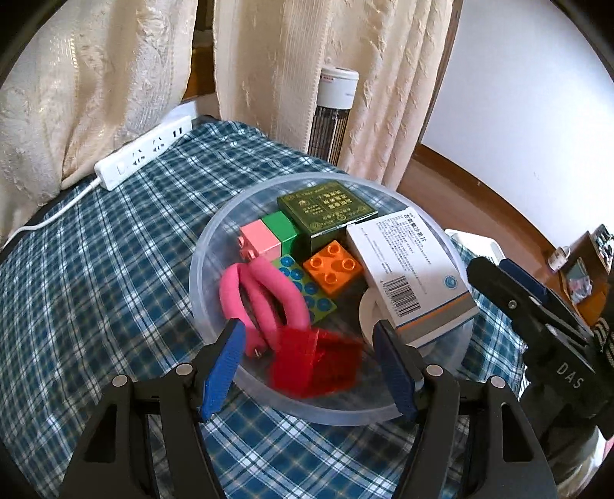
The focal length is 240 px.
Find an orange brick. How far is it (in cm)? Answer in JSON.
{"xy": [333, 269], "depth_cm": 16.6}
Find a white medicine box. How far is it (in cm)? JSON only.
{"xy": [411, 269], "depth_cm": 15.0}
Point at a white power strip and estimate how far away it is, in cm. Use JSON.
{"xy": [142, 154], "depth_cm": 26.5}
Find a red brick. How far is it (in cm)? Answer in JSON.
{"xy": [319, 363], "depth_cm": 11.4}
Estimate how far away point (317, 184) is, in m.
0.228
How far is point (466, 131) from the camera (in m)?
1.608
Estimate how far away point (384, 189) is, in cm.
23.4
